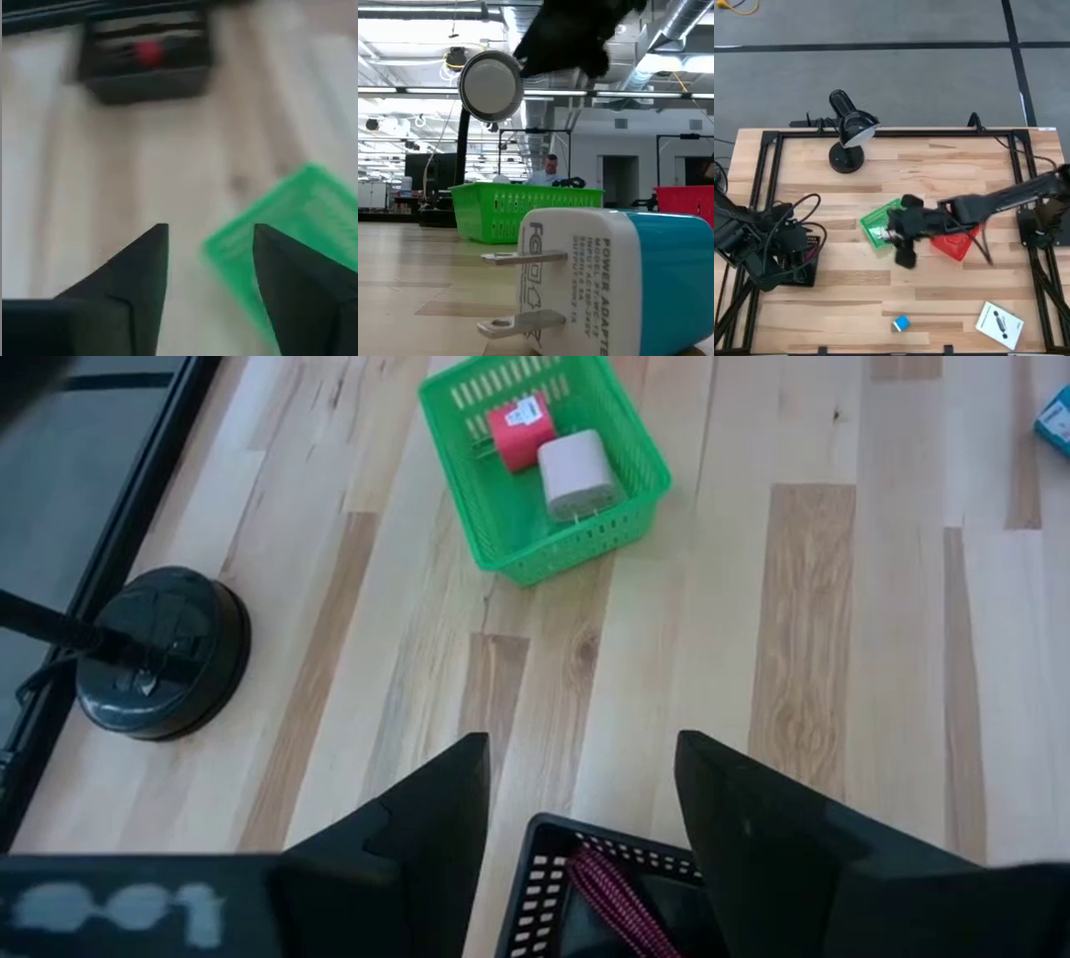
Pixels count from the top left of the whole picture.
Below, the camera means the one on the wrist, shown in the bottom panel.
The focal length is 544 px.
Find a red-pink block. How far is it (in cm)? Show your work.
Location: (522, 430)
Edges: (512, 402), (536, 463)
Size in pixels = √((536 − 512)² + (463 − 402)²) = 66 px
Physical size ≈ 4.2 cm
Depth = focal length × physical size ÷ size in pixels = 544 × 4.2 ÷ 66 = 34.6 cm
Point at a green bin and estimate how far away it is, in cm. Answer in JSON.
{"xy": [518, 520], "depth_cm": 36.5}
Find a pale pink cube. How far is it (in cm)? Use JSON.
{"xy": [579, 470], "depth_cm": 33.1}
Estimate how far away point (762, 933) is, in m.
0.074
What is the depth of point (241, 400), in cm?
47.9
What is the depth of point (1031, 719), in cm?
26.1
